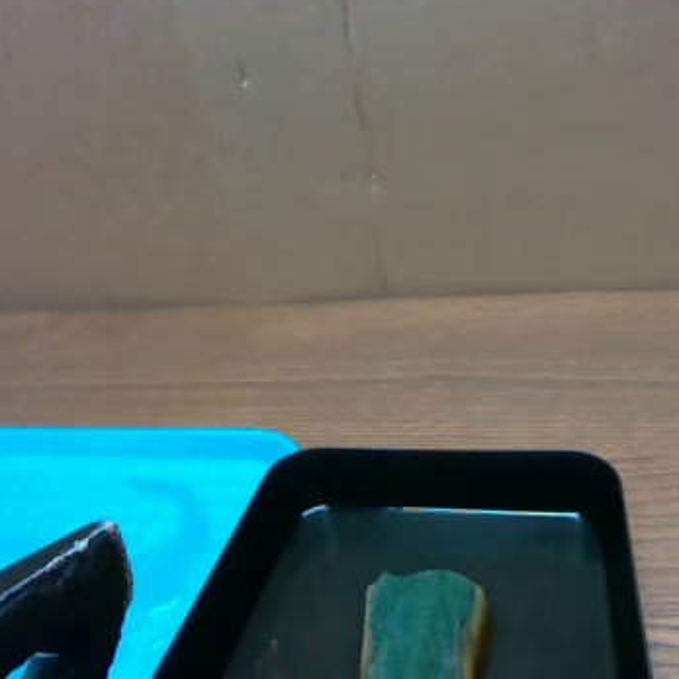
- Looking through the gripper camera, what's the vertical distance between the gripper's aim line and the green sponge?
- 147 mm down
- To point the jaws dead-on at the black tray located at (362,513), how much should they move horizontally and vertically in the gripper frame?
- 39 mm left / 179 mm down
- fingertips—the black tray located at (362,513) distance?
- 281 mm
